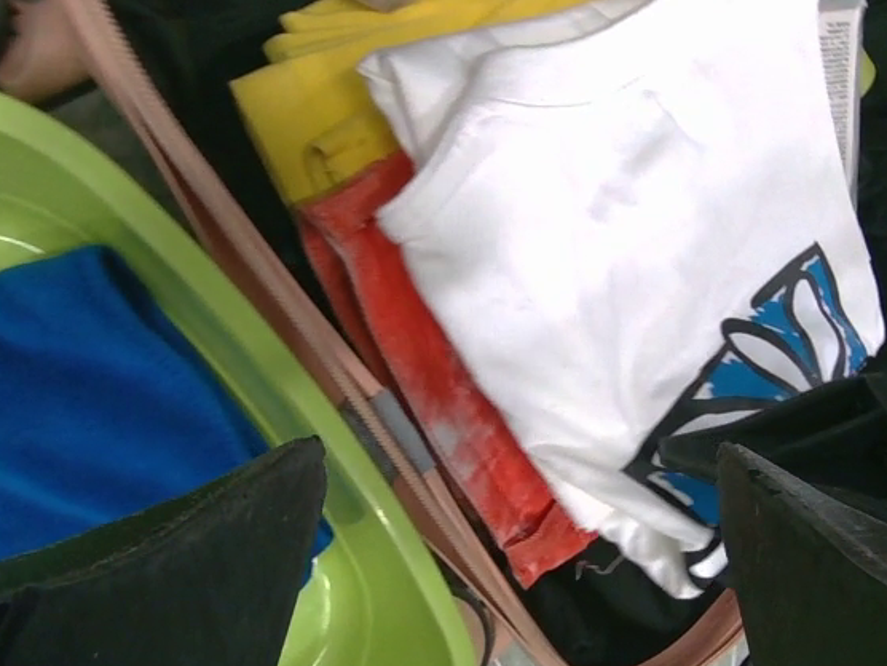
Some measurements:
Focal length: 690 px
> Would the gripper fingertips overshoot the blue cloth located at (56, 417) given a forward move of 2 cm? True or false?
false
> Does the blue cloth located at (56, 417) have to shift right or left so it's in the horizontal middle of the photo?
right
